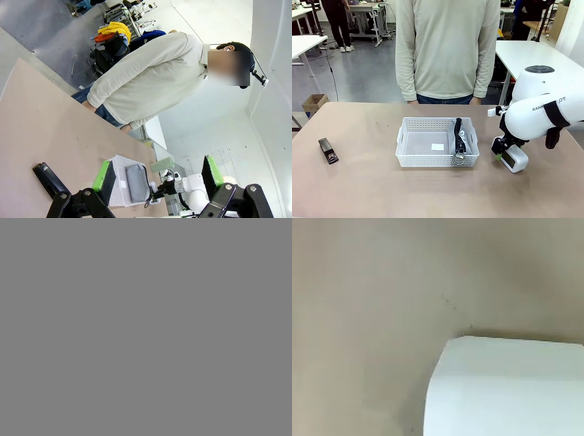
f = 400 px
[INFO] the spot at (399, 279) z distance from camera: 5.6 inches
[INFO] the spot at (455, 258) camera range: 5.4 inches
[INFO] the spot at (487, 329) camera range: 5.5 inches
[INFO] point-to-point distance the spot at (487, 329)–the spot at (390, 394): 1.8 inches
[INFO] the spot at (499, 313) distance to camera: 5.4 inches
[INFO] distance from camera to the spot at (390, 394): 6.0 inches
[INFO] farther target (the spot at (305, 333), the spot at (512, 368)): the spot at (305, 333)
